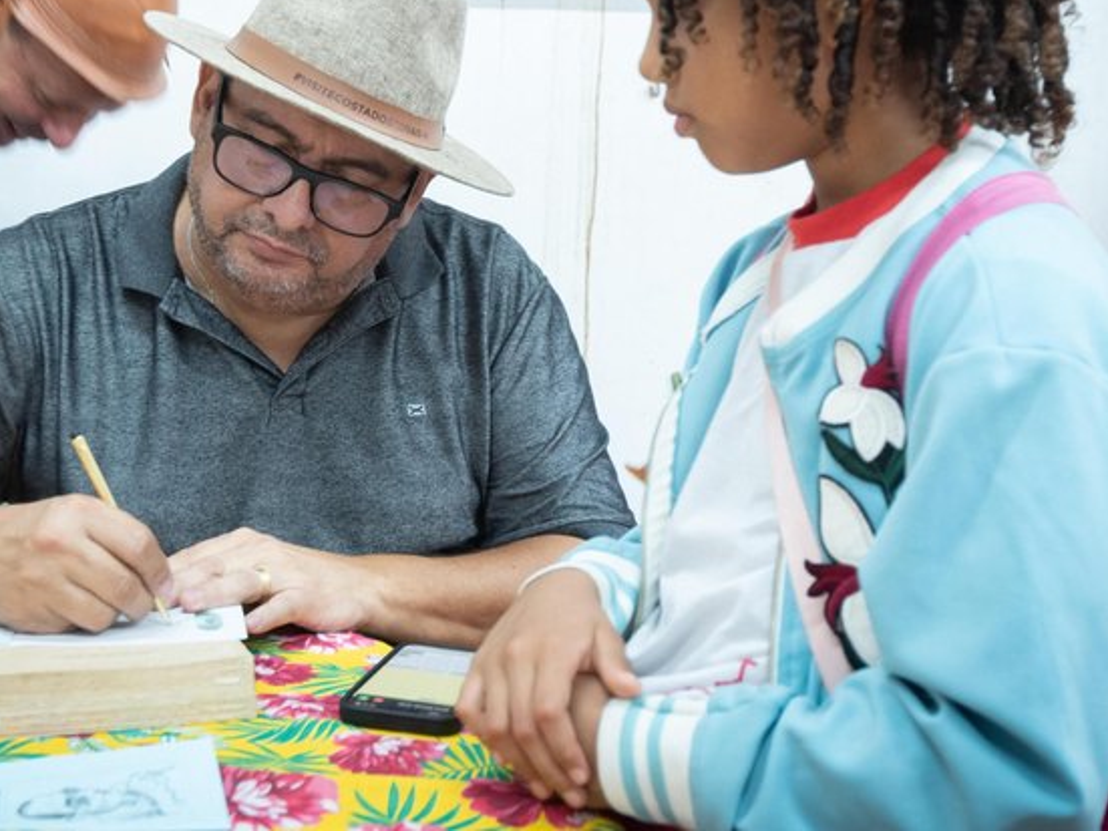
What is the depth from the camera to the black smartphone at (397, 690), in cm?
106.2
